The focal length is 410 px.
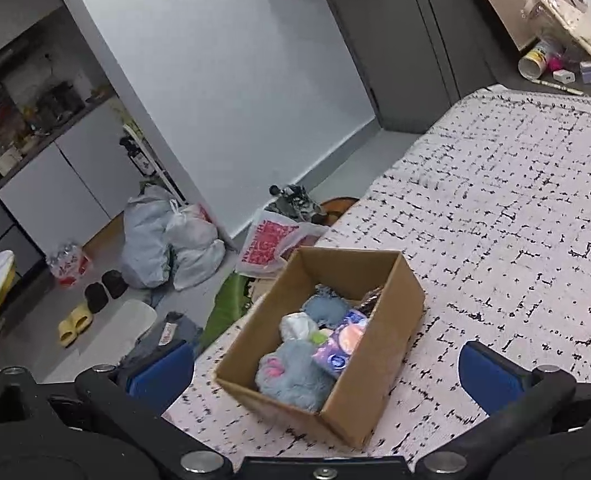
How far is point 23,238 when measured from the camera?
2.531 metres

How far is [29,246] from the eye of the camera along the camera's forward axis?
2574 millimetres

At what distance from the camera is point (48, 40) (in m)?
2.259

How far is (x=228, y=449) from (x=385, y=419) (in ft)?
0.611

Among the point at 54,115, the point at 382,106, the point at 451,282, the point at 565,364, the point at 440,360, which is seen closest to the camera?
the point at 565,364

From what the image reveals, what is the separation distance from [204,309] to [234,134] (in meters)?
0.659

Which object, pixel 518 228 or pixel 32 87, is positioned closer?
pixel 518 228

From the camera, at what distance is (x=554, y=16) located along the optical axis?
0.713 m

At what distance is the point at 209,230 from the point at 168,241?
19.8 cm

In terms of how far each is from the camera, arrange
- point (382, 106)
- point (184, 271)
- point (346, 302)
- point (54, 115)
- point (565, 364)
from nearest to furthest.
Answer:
1. point (565, 364)
2. point (346, 302)
3. point (184, 271)
4. point (382, 106)
5. point (54, 115)

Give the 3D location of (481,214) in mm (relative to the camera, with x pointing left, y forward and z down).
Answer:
(-255, 528, -35)

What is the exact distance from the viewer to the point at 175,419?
504mm

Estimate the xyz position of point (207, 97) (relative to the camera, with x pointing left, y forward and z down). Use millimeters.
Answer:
(325, 1417, -513)

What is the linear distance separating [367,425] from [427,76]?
147.5cm

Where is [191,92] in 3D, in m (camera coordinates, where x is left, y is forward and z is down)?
(0.376, 1.379, -0.524)

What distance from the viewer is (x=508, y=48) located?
80.9cm

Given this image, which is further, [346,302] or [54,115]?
[54,115]

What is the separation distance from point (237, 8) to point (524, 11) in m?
1.016

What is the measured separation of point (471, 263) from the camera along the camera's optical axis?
48.2 cm

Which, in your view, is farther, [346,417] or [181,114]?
[181,114]

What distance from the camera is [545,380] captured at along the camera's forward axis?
0.252ft

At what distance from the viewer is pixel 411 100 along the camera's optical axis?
1.657 m

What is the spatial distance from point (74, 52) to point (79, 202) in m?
1.058
